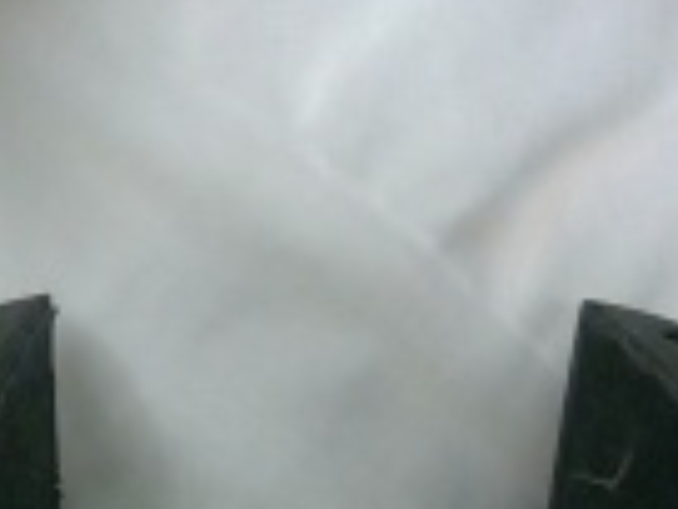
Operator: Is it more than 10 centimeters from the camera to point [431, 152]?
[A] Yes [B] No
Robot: [A] Yes
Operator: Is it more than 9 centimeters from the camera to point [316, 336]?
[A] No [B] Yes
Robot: [B] Yes
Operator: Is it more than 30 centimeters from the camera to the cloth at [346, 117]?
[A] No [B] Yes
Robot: [A] No
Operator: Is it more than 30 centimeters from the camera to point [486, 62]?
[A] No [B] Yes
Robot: [A] No
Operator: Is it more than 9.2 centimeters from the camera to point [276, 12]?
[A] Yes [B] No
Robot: [A] Yes
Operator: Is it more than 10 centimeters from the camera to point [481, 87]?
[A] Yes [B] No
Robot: [A] Yes
